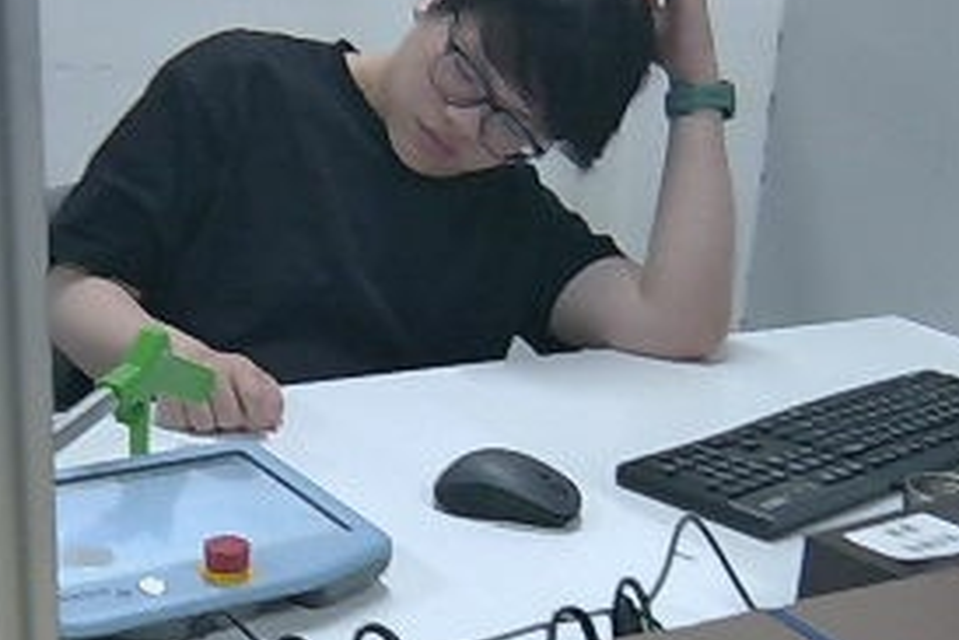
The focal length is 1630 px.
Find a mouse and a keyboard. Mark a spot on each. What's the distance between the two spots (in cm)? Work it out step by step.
Mouse: pixel (491, 484), depth ~ 115.5 cm
Keyboard: pixel (785, 470), depth ~ 122.7 cm
Offset in the image plane ~ 23.0 cm
Depth offset = 122.7 - 115.5 = 7.2 cm
Total distance = sqrt(offset in the image plane**2 + depth offset**2) = sqrt(23.0**2 + 7.2**2) = 24.1 cm
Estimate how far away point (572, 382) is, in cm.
147.1
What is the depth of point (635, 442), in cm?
132.7
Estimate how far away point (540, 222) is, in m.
1.62
